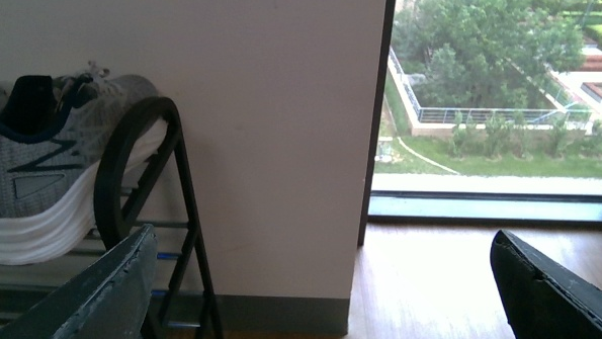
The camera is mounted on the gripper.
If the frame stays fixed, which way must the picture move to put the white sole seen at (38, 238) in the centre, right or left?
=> right
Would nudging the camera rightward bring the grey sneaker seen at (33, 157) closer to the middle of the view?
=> no
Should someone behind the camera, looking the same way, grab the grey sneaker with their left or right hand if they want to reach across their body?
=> right
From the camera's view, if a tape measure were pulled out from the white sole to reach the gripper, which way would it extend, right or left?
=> right
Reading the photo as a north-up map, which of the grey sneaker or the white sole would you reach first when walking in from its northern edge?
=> the grey sneaker
